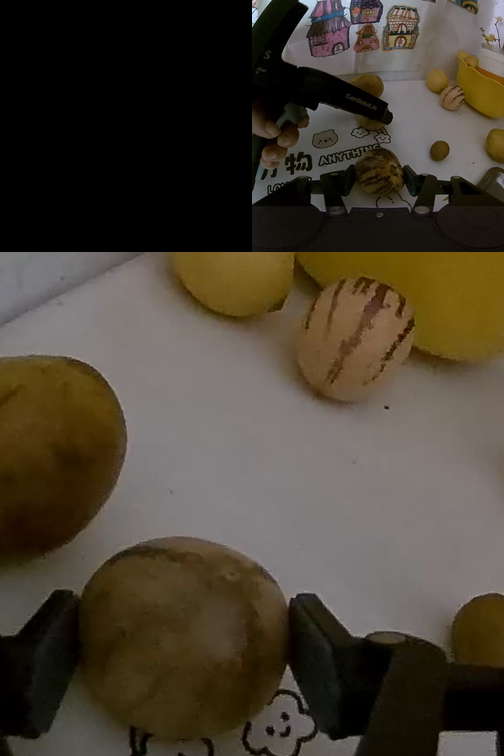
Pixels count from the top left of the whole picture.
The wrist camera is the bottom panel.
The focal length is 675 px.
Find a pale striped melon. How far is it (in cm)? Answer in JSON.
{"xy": [354, 348], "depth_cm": 26.8}
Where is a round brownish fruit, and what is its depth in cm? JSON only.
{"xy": [184, 649], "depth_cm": 13.8}
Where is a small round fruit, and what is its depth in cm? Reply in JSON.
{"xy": [491, 626], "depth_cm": 19.6}
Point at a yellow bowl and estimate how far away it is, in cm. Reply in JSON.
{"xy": [431, 262], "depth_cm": 29.5}
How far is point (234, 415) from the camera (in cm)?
26.1
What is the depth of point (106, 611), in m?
0.143
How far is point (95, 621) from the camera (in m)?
0.144
